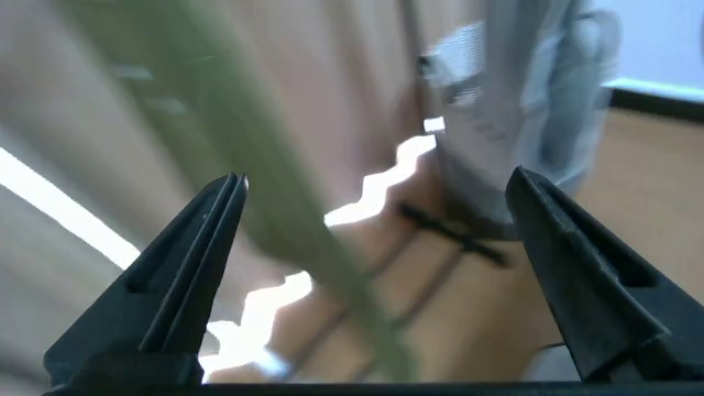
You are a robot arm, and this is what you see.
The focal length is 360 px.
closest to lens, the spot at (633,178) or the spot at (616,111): The spot at (633,178)
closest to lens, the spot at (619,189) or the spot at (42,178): The spot at (42,178)
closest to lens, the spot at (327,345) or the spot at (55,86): The spot at (55,86)
